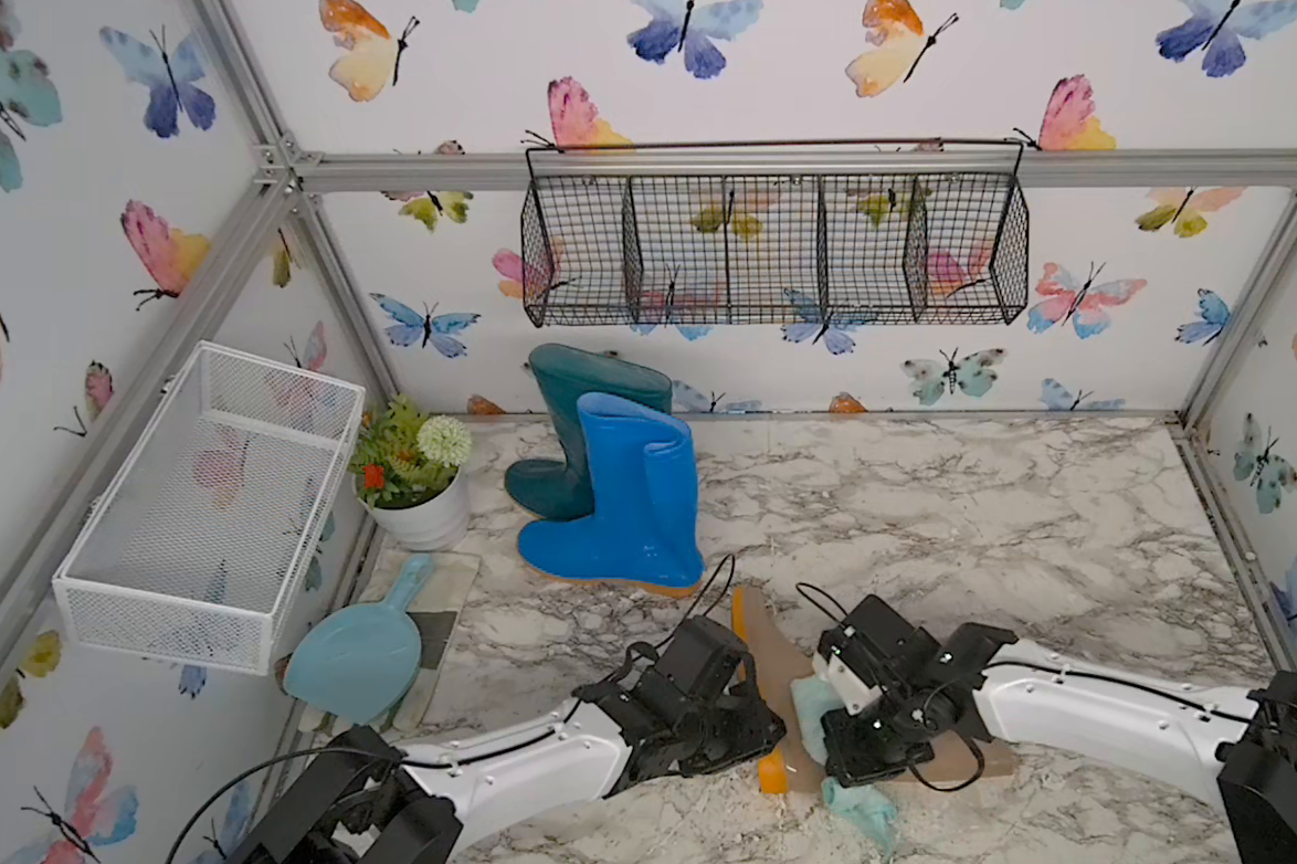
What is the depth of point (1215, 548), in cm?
109.4
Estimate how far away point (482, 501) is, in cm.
113.5
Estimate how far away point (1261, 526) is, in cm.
114.4
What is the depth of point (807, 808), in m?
0.88
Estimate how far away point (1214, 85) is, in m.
0.89
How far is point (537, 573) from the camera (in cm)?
105.2
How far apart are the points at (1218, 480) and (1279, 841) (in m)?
0.90
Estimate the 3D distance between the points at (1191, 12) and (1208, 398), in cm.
54.7
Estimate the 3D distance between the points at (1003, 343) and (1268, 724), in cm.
77.7
